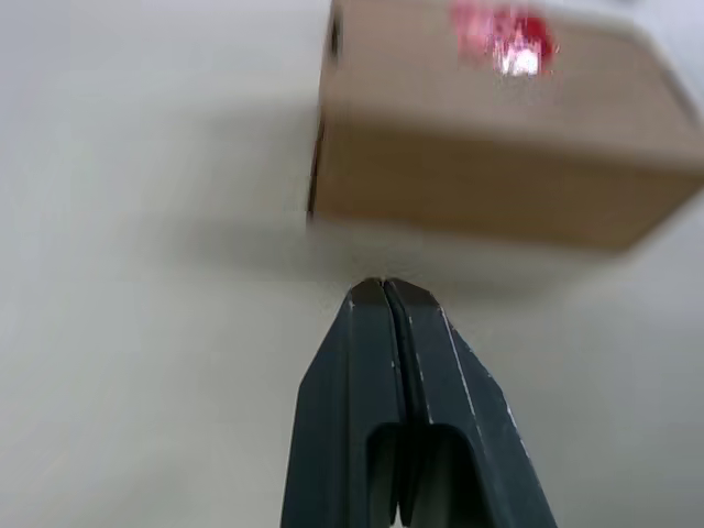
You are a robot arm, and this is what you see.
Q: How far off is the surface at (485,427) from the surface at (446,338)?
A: Around 0.015 metres
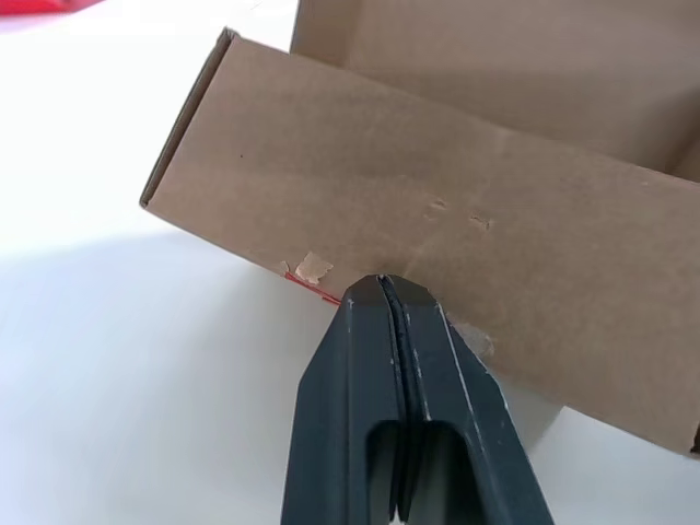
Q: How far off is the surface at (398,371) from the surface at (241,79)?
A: Around 0.086 metres
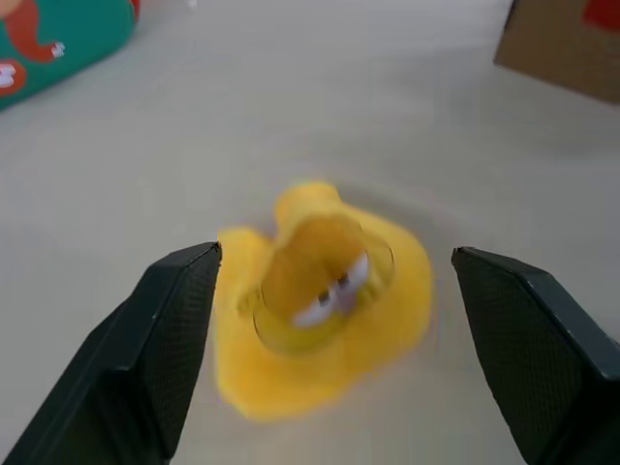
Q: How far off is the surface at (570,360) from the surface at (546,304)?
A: Around 0.010 metres
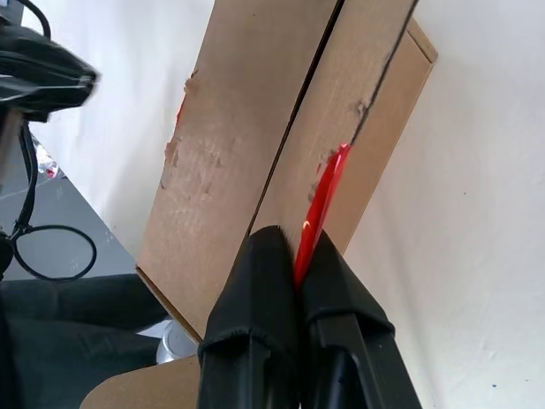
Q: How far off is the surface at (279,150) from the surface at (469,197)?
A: Around 0.111 metres
